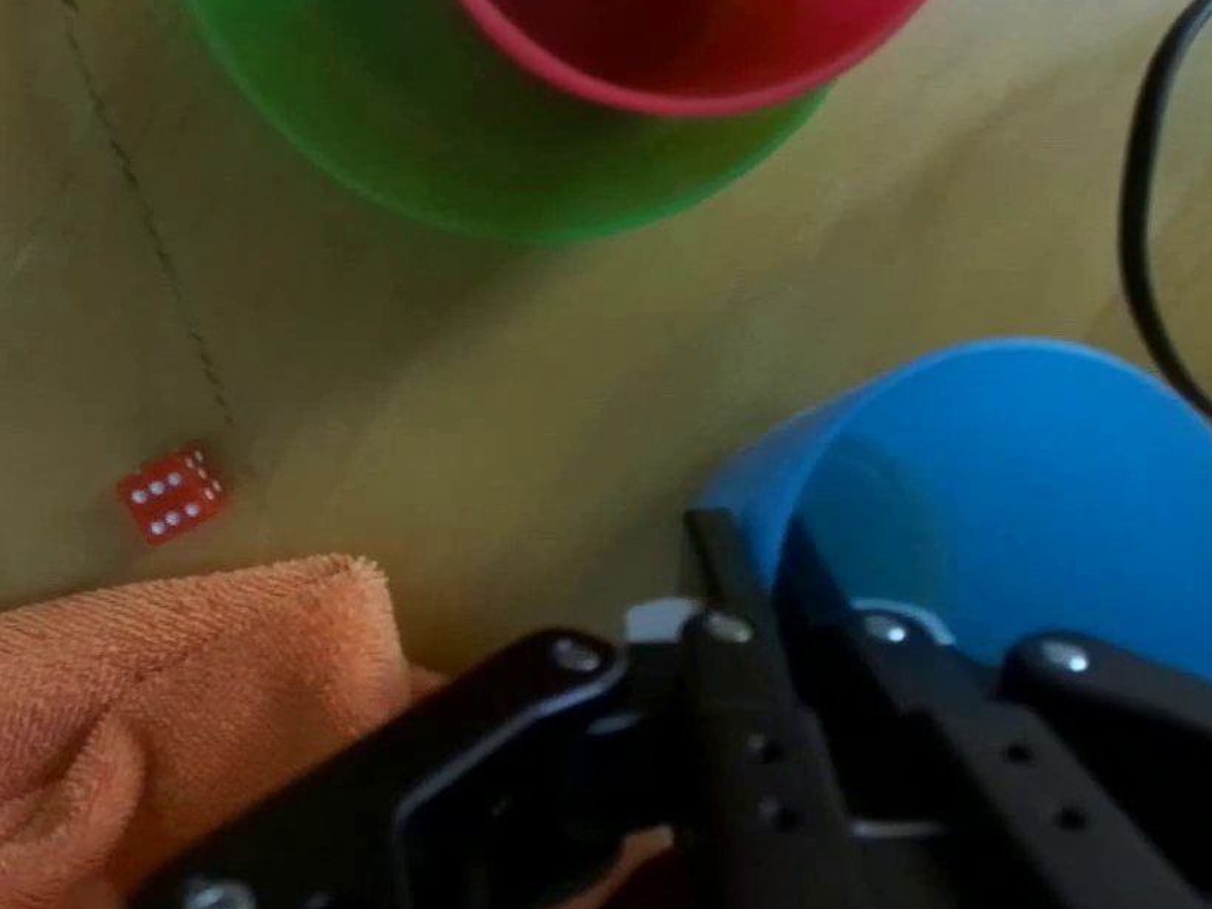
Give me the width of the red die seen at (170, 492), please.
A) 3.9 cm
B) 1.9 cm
B)
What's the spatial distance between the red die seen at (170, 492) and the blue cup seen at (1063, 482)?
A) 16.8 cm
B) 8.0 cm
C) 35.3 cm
A)
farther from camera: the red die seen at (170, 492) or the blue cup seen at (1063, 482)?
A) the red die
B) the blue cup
A)
